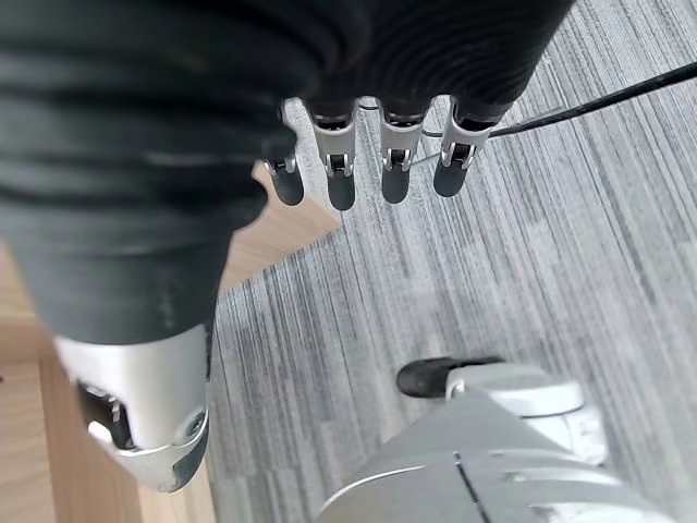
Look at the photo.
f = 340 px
Subtracting the depth of the surface at (x=422, y=391) from that of the surface at (x=267, y=333) gives 111 mm.
A straight line from the surface at (x=422, y=391) to the surface at (x=443, y=483) would be 434 mm long.
In camera coordinates, the surface at (x=655, y=61) has a depth of 492 mm.
The image puts the surface at (x=443, y=483) at a depth of 122 mm.
From the viewpoint of this photo, the surface at (x=229, y=365) is 657 mm away.
The camera's distance to the surface at (x=575, y=262) is greater than its distance to the surface at (x=209, y=114) by 462 mm.
